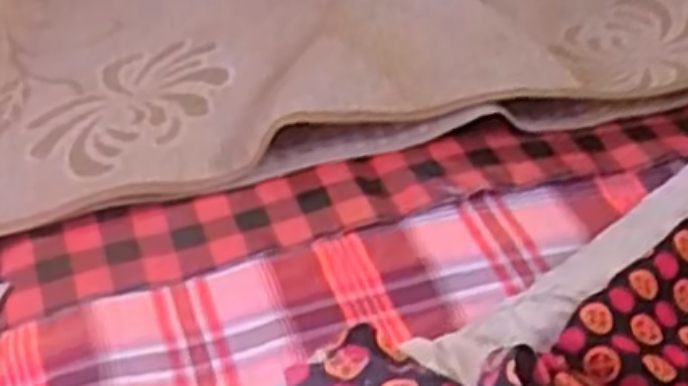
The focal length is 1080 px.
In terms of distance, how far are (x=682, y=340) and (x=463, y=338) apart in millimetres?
151

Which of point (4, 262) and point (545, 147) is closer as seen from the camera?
point (4, 262)

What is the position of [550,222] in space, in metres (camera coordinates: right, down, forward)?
(0.168, 0.024, 0.884)

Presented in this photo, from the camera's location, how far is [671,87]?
3.384ft

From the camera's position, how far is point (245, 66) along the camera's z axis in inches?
40.98

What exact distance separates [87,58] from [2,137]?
12.7 centimetres

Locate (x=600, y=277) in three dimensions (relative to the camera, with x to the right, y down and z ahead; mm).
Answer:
(182, 60, 771)

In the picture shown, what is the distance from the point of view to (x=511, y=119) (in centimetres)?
97.6

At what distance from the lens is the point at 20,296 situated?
845mm

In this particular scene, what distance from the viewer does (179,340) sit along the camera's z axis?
80.6cm

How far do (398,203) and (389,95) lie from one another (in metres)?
0.11

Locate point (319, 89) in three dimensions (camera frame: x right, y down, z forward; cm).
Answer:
(-2.1, -9.3, 96.0)

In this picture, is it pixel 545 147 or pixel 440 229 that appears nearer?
pixel 440 229

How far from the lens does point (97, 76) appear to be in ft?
3.39

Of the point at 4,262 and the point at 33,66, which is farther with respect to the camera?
the point at 33,66

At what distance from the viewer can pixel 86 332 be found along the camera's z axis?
2.630ft

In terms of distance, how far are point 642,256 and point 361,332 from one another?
0.25 meters

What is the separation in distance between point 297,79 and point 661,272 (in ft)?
1.26

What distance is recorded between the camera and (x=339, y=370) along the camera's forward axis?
0.62m

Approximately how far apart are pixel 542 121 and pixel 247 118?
268 millimetres

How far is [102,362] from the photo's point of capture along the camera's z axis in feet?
2.56
